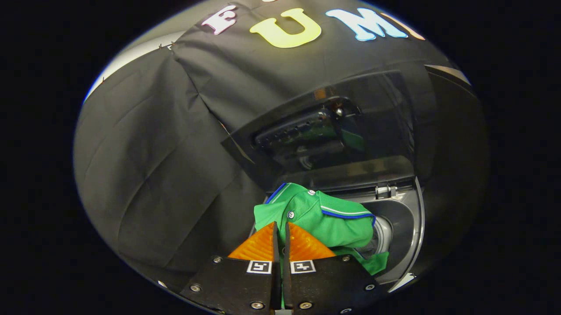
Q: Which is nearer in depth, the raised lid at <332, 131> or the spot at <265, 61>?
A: the raised lid at <332, 131>
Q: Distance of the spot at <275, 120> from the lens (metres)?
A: 0.211 m
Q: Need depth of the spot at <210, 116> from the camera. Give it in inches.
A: 25.1 in
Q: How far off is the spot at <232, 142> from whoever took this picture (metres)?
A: 0.276 m
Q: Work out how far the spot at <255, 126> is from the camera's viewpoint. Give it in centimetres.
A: 23.1 cm
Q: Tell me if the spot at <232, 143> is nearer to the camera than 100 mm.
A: no
